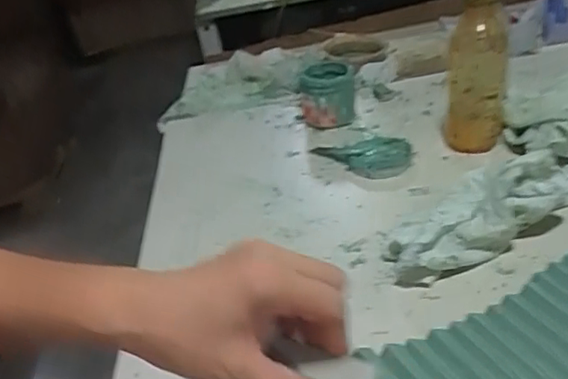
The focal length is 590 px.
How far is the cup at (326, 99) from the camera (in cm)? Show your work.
Opposite edges: (327, 60), (327, 129)
Real span ~ 9.7 cm
Apparent span = 129 - 60 = 69 px
Depth = focal length * real span / apparent span = 590 * 9.7 / 69 = 82.9 cm
